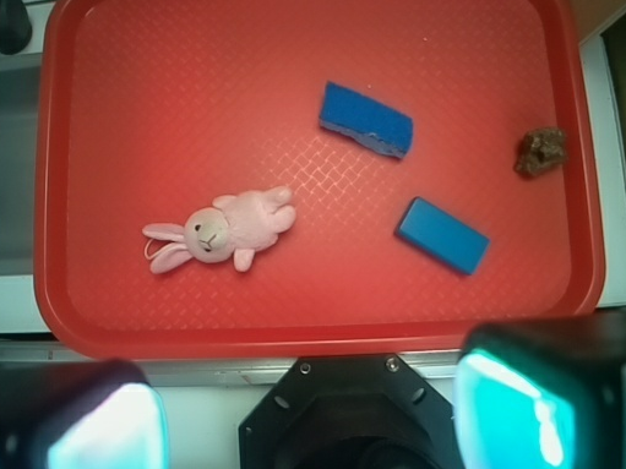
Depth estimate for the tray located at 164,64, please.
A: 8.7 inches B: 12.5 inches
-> B
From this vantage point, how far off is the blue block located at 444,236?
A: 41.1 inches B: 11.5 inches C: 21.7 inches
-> B
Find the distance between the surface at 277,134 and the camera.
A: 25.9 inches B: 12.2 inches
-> B
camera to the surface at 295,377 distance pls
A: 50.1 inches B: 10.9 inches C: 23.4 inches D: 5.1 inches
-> B
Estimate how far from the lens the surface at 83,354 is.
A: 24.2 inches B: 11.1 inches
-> B
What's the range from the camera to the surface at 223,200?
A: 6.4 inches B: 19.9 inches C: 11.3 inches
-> C
